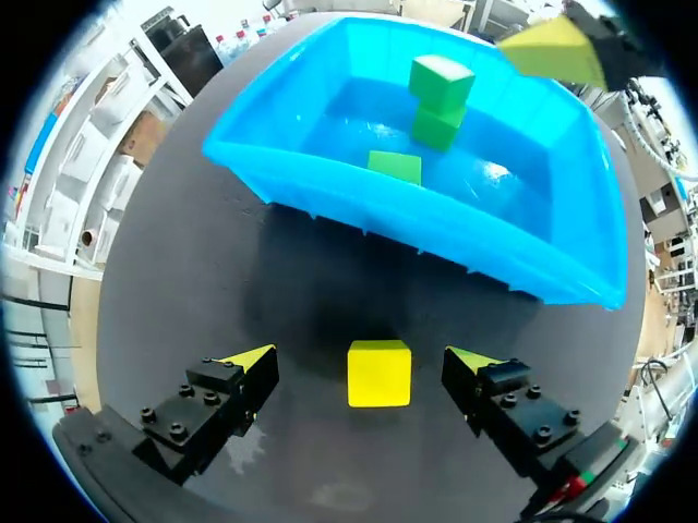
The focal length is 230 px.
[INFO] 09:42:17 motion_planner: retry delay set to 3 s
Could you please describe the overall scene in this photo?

A wide-angle camera looks down on a dark grey table holding a plastic bin with some blocks in it, and another block sits out on the tabletop. Black gripper fingers reach in from the bottom of the view. Shelves and other workshop clutter are visible around the edges.

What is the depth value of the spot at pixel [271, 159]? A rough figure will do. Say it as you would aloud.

eight centimetres

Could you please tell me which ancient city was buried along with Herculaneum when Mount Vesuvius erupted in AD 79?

Pompeii was buried in that eruption.

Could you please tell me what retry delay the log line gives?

3 s

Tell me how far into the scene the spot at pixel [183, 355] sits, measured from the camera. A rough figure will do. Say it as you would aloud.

thirteen centimetres

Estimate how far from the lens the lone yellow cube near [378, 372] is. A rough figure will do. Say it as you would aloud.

ten centimetres

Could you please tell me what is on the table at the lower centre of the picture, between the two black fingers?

A yellow cube

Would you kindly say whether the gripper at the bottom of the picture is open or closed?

The gripper is open.

